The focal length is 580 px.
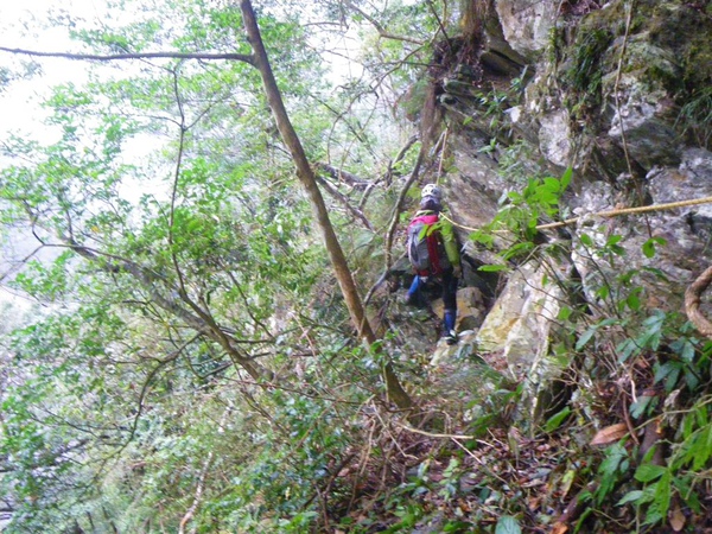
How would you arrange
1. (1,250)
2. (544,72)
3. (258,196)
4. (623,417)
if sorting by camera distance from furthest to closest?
1. (258,196)
2. (1,250)
3. (544,72)
4. (623,417)

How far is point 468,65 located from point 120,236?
4.47 metres

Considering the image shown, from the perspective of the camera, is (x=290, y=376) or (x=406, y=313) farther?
(x=406, y=313)

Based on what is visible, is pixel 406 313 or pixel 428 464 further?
pixel 406 313

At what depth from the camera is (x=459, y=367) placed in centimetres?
493

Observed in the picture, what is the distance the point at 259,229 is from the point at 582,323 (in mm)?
3571

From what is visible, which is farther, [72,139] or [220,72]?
[220,72]

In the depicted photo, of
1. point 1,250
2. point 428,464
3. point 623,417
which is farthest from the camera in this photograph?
point 1,250

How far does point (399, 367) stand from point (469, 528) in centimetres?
187

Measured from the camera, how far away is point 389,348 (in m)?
5.71

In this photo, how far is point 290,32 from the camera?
7.25 metres

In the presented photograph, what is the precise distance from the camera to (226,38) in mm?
6820

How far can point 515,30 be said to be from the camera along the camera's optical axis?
6062 millimetres

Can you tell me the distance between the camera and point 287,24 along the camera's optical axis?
24.2ft

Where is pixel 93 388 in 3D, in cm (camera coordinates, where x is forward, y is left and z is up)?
(588, 265, -123)

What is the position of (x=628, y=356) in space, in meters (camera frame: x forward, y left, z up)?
(3.10, -1.45, -0.48)

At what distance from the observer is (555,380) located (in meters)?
4.18

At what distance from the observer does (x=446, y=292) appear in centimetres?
720

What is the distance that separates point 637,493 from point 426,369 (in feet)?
9.98

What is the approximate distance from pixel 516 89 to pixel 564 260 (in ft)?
8.56

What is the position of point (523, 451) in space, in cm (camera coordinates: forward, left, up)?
(405, -117, -128)

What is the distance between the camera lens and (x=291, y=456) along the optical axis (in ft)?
14.9

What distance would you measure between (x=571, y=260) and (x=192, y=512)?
3.90 m
